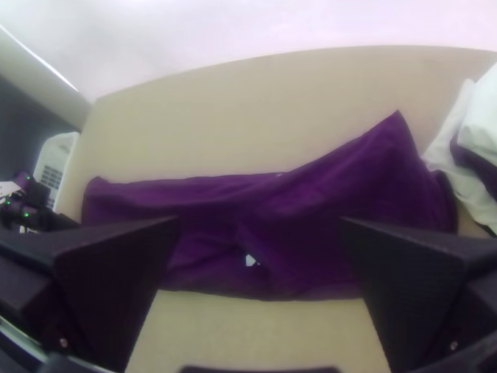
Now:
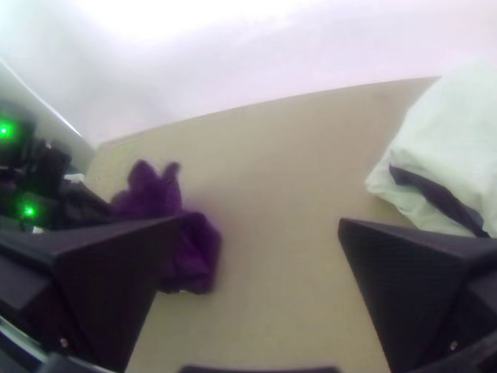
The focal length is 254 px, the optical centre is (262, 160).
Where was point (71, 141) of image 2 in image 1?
[65, 98]
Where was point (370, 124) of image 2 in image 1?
[419, 91]
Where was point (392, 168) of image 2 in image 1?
[454, 146]
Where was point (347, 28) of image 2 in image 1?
out of view
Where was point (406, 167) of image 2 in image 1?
[475, 149]
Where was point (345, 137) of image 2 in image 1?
[392, 101]
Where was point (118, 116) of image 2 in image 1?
[117, 67]
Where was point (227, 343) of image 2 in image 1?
[247, 338]
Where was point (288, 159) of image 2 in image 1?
[325, 121]
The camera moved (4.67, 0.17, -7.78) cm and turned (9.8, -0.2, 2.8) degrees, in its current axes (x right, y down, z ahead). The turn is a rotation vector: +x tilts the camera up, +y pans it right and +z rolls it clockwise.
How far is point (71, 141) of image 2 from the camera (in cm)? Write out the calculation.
Match in image 1: (65, 98)
Lens distortion: too large to triangulate
Estimated depth ~ 112.0 cm
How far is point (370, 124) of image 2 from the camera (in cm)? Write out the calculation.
Match in image 1: (419, 91)
Lens distortion: too large to triangulate
Estimated depth ~ 41.4 cm
